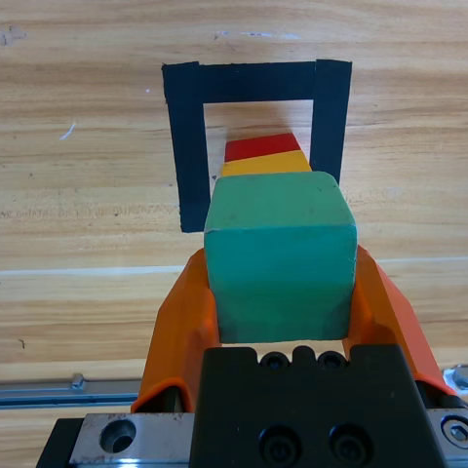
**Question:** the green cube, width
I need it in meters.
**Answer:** Roughly 0.042 metres

